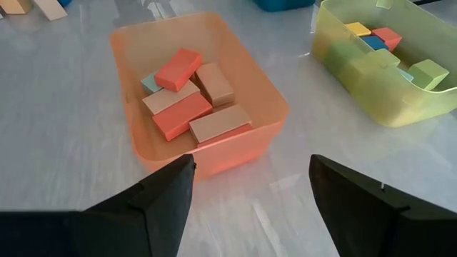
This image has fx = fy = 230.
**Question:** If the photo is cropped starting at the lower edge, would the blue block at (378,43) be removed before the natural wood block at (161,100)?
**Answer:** no

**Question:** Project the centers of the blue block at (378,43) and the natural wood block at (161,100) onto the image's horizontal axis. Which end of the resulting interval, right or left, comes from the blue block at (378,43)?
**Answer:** right

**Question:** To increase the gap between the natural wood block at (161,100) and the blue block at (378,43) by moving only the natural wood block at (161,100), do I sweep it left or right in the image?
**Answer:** left

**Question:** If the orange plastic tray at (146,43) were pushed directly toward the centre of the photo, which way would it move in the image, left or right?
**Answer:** right

